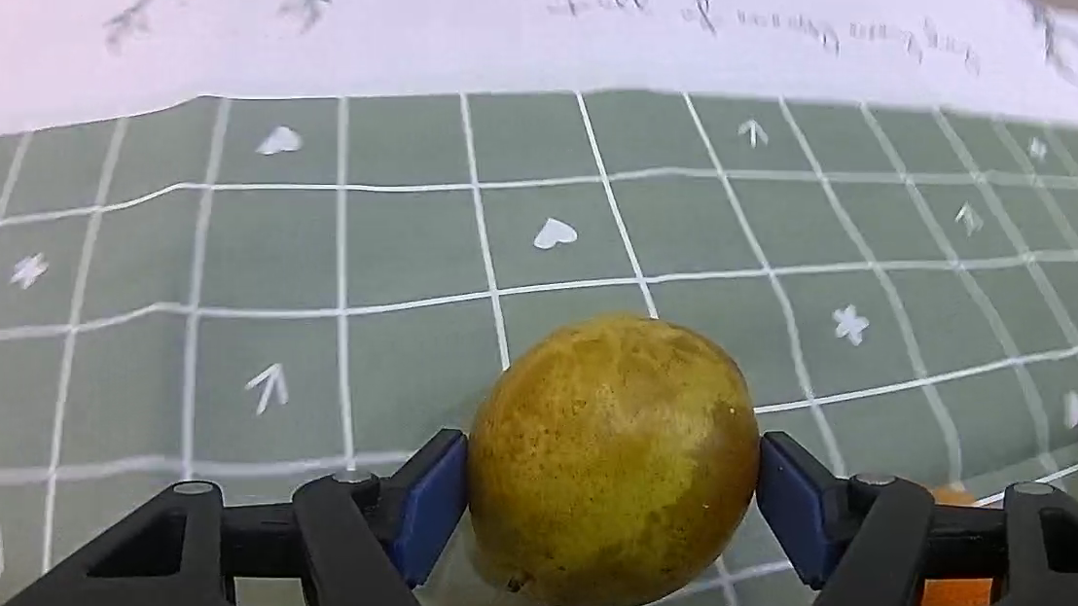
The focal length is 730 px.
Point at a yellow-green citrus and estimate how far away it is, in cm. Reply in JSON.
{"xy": [613, 461], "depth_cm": 12.6}
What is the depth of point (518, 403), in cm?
13.6
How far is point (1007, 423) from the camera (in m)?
0.238
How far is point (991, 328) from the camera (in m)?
0.263
